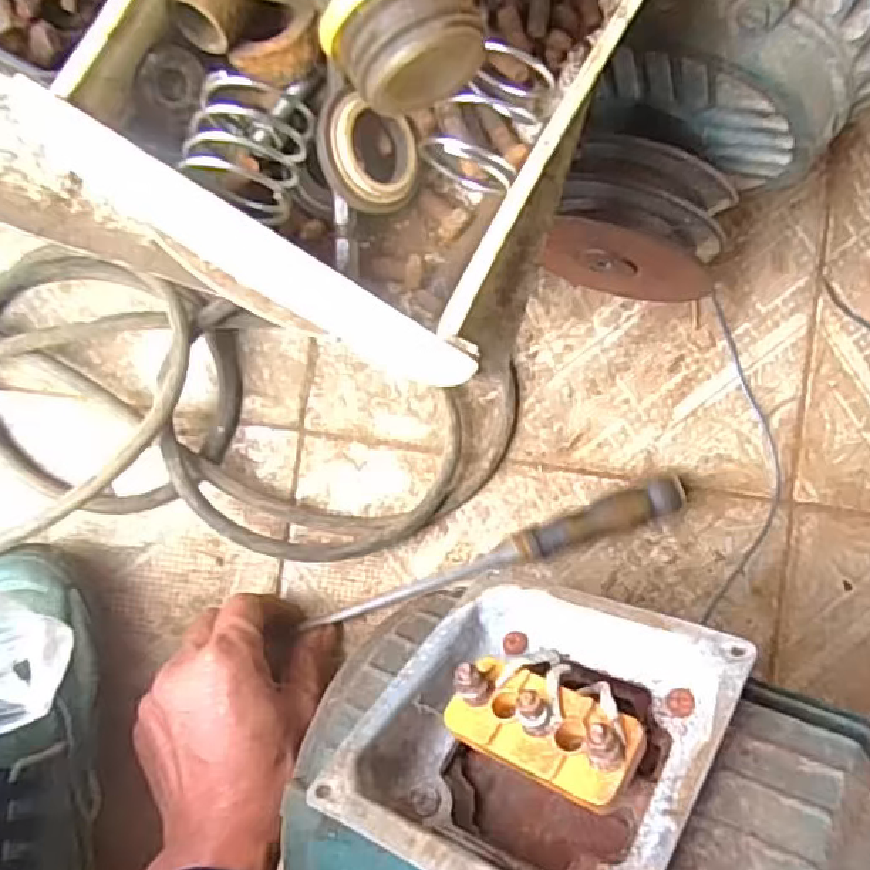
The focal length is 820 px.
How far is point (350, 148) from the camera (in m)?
0.223
